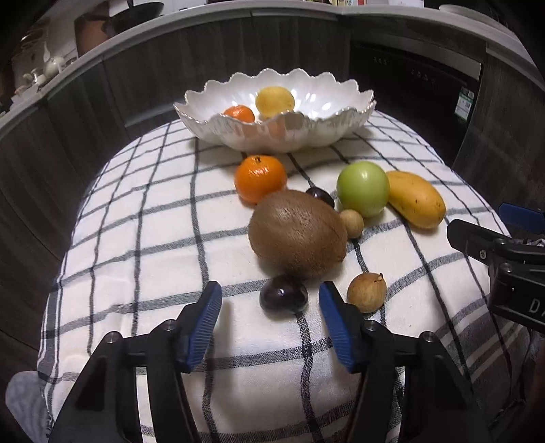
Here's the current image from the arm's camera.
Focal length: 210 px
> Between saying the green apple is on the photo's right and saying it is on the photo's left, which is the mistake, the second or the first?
the second
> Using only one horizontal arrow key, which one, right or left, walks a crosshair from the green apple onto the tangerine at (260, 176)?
left
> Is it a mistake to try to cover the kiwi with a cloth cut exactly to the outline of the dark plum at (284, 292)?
yes
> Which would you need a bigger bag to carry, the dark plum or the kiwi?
the kiwi
